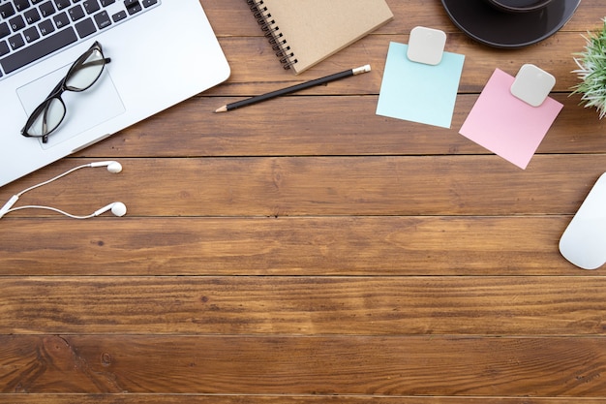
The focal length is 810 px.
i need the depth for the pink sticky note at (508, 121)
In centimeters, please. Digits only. 85.6
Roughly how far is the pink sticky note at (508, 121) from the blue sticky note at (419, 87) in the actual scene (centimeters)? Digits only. 10.0
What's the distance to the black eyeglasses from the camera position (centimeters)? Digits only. 82.8
